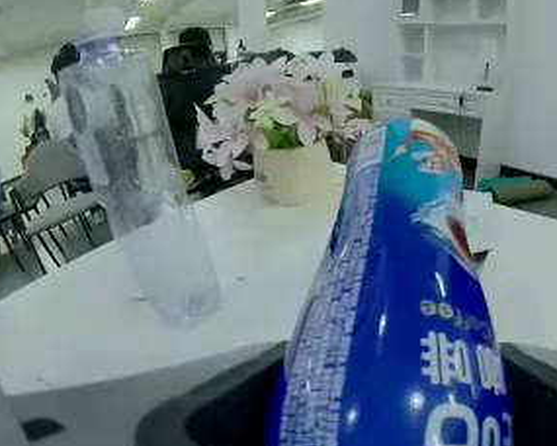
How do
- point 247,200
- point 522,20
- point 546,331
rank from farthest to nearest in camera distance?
point 522,20 > point 247,200 > point 546,331

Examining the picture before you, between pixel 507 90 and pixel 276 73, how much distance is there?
2246 millimetres

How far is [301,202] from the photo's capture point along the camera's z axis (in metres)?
0.439

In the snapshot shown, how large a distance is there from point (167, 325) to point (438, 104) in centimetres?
214.8

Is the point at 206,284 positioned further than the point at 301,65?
No

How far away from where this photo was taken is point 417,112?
2.095m

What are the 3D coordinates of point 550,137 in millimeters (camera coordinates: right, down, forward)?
(2013, -655, 1547)

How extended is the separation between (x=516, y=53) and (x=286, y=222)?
2.369m

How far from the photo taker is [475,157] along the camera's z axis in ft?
7.321

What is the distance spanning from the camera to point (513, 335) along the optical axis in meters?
0.178

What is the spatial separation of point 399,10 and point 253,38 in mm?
1545

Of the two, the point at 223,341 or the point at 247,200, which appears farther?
the point at 247,200

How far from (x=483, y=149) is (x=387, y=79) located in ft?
4.565

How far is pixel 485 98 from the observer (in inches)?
59.76

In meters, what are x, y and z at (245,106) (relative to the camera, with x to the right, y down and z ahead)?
(-0.045, -0.138, 0.357)

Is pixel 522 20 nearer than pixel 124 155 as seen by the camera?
No

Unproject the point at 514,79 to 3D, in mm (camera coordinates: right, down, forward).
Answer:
(1719, -1125, 1596)

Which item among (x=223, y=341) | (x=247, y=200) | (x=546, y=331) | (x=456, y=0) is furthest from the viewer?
(x=456, y=0)

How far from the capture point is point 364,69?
9.292 feet

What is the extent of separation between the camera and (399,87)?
2.026 metres

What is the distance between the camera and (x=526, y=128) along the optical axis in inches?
66.09

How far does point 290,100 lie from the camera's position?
355 millimetres

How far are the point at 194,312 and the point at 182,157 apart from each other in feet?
6.645
